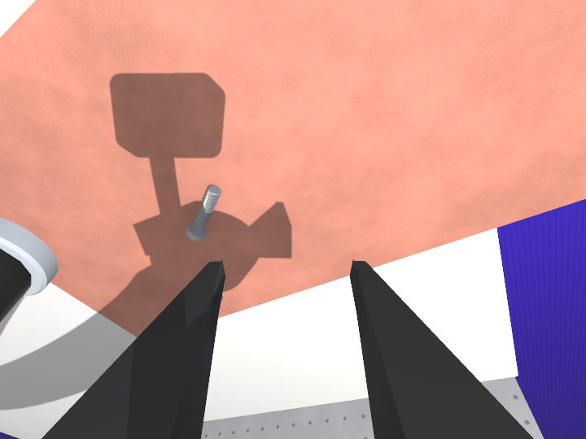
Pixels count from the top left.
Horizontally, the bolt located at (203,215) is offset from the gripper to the left.
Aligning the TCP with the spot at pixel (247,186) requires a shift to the left.
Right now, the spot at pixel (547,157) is twenty centimetres from the gripper tips.
